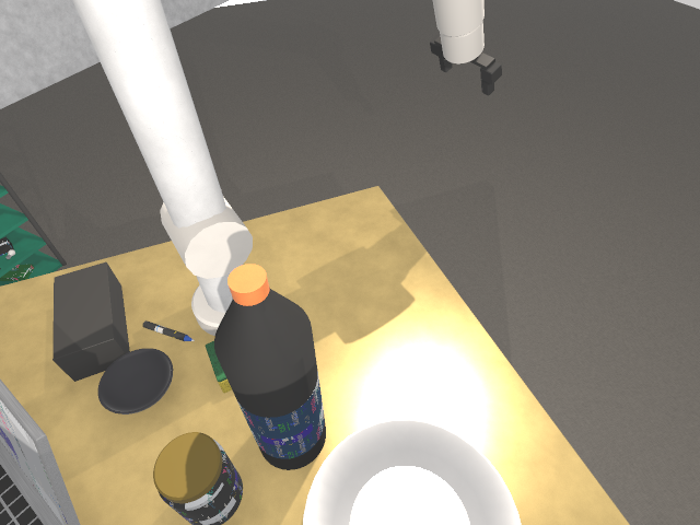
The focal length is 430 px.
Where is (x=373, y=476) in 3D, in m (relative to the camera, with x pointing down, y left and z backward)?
(0.258, -0.028, -0.524)

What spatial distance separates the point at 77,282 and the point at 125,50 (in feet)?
1.396

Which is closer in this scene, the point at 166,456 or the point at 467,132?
the point at 166,456

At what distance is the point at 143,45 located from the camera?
0.377 meters

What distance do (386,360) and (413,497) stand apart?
184mm

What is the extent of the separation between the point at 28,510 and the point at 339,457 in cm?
35.9

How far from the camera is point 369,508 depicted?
0.501m

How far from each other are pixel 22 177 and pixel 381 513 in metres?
2.666

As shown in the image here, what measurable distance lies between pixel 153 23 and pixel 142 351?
1.433ft

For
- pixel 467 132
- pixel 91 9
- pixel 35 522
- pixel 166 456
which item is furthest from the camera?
pixel 467 132

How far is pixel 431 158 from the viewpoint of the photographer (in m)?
2.389

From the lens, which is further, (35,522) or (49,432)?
(49,432)

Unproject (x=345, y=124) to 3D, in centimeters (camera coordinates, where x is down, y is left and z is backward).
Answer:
(-84.6, 3.0, -265.0)

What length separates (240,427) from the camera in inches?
22.50

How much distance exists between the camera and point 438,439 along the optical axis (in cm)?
53.8

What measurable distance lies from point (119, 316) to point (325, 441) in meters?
0.367

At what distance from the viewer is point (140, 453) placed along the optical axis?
1.806 feet

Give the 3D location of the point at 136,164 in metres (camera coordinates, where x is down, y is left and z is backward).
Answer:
(-0.540, 1.180, -2.391)

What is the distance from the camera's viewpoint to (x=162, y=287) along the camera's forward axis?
0.738m

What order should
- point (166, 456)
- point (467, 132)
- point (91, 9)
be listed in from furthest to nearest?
point (467, 132) → point (166, 456) → point (91, 9)

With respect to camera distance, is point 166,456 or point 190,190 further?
point 190,190

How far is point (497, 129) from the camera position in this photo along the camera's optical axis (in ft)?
8.463

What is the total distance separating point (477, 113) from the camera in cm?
271.5
